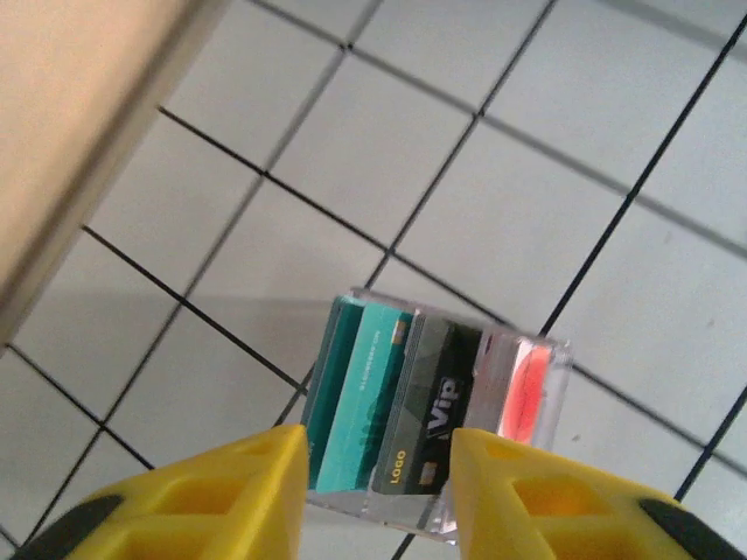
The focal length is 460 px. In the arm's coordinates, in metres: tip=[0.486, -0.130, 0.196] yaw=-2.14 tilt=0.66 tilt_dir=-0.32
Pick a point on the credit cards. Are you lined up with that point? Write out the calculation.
Credit cards: pixel (385, 408)
Going straight down, the gripper lands at: (428, 402)
Error right in the picture ≈ -0.020 m
Error up in the picture ≈ -0.004 m
Picture right, in the arm's axes = (cos(yaw), sin(yaw)) = (cos(-2.14), sin(-2.14)) = (-0.539, -0.842)
Picture up, in the arm's axes = (-sin(yaw), cos(yaw)) = (0.842, -0.539)
Move = error right × picture right + error up × picture up = -0.020 × (-0.539, -0.842) + (-0.004) × (0.842, -0.539) = (0.007, 0.019) m
New position = tip + move = (0.486, -0.130) + (0.007, 0.019) = (0.493, -0.111) m
Distance to move = √(0.007² + 0.019²) = 0.02025 m
Lined up (within 0.02 m)? 0.02025 ≥ 0.02, so no
